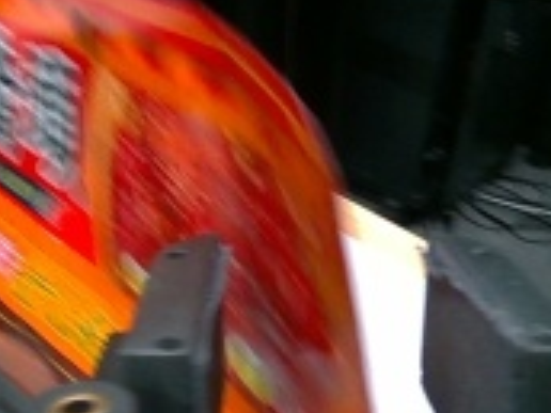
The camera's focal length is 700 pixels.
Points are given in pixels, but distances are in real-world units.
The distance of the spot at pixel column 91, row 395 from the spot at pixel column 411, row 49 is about 178.1 cm.
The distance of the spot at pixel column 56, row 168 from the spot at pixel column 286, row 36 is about 159.6 cm.
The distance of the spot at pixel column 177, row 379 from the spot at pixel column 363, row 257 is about 51.2 cm.
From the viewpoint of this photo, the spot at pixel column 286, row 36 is 172.6 cm away.
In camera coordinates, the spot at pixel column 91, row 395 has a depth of 6.8 cm.
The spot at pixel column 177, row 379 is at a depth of 7.2 cm.
